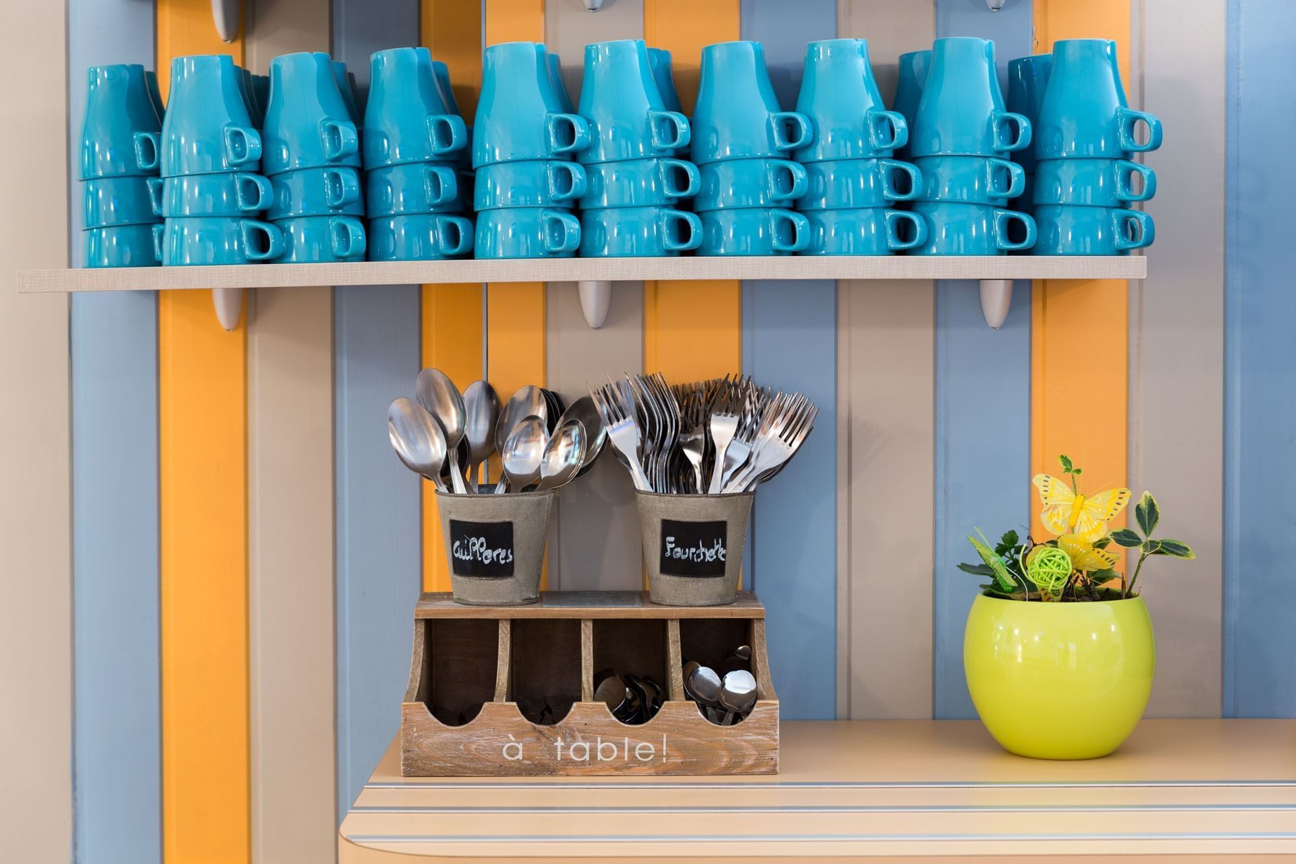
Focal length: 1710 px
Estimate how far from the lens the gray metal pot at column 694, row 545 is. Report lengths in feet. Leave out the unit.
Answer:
5
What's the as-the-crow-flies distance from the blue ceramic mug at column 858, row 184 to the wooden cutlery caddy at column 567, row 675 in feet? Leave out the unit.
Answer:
2
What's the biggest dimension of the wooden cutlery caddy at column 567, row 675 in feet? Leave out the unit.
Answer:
1
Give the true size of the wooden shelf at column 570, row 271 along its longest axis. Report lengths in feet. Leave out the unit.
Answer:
3
